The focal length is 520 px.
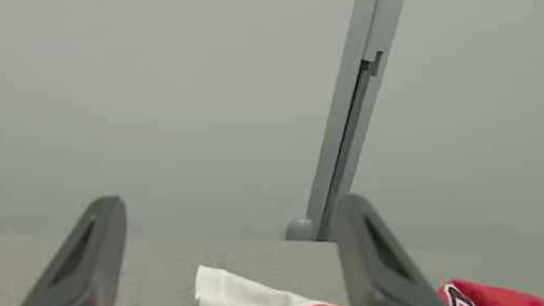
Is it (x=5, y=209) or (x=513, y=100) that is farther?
(x=513, y=100)

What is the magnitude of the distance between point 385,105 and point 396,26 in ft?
0.373

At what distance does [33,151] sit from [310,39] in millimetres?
392

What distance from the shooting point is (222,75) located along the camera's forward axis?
0.687m

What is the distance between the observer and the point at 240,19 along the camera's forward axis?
2.183ft

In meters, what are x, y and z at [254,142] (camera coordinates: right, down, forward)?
(-0.025, -0.013, 0.735)

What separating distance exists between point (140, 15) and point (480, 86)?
50.0cm

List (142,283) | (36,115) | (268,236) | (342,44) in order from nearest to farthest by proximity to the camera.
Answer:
1. (142,283)
2. (36,115)
3. (342,44)
4. (268,236)

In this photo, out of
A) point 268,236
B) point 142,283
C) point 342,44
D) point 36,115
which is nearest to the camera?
point 142,283

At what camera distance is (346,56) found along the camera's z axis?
0.722 metres

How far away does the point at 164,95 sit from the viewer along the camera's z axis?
26.71 inches

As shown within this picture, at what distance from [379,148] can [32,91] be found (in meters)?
0.494

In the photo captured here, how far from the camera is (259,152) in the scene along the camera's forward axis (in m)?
0.744

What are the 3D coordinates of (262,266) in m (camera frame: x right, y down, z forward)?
(-0.008, 0.096, 0.439)

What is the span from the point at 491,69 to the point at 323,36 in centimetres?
26.9

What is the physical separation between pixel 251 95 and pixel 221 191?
0.149m

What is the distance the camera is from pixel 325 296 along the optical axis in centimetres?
40.4

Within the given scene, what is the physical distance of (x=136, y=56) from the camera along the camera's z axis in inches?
25.60

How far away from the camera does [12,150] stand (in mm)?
657

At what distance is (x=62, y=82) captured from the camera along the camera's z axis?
2.101ft

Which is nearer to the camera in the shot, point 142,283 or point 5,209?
point 142,283

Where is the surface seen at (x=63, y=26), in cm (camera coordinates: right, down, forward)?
(-25.0, -15.2, 61.6)

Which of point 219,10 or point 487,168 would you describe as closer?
point 219,10
